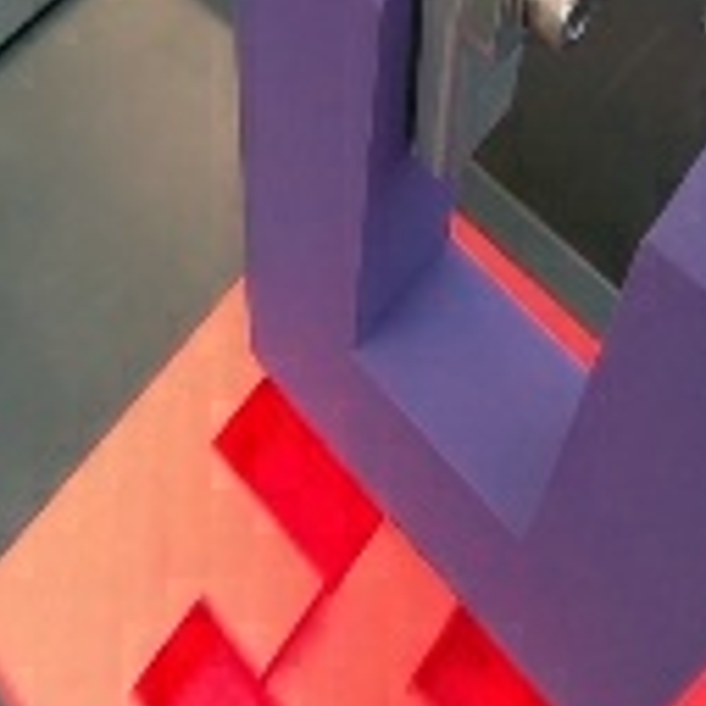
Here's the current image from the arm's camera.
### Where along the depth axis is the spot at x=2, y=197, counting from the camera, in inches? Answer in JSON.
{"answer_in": 17.7}

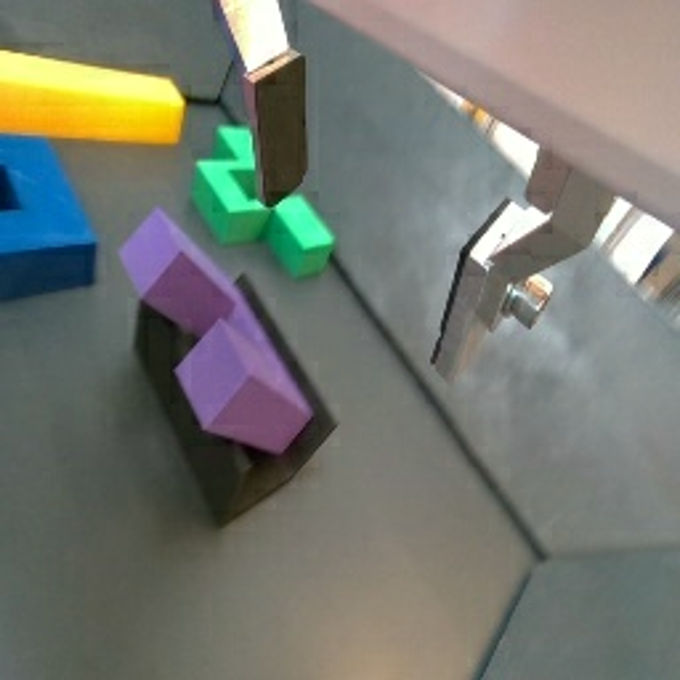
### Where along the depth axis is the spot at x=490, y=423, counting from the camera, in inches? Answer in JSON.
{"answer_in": 15.3}

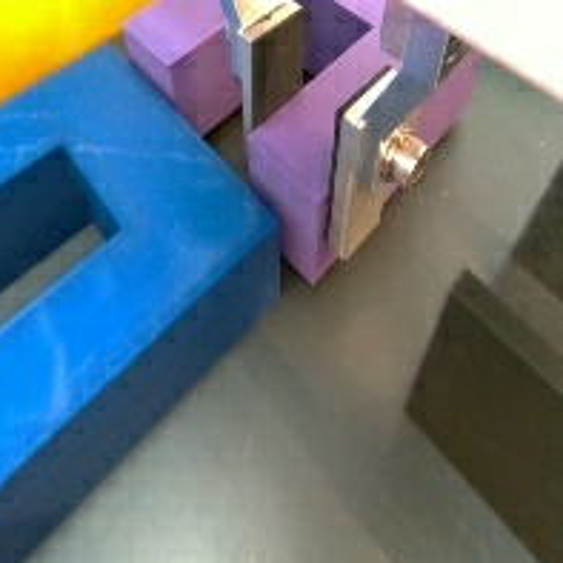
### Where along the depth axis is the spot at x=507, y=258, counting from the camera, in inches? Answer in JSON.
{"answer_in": 6.5}

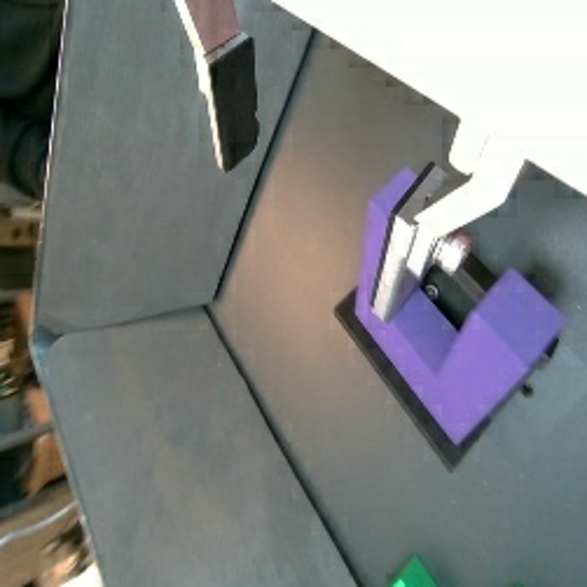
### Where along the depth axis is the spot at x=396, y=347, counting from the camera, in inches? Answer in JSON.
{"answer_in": 10.1}

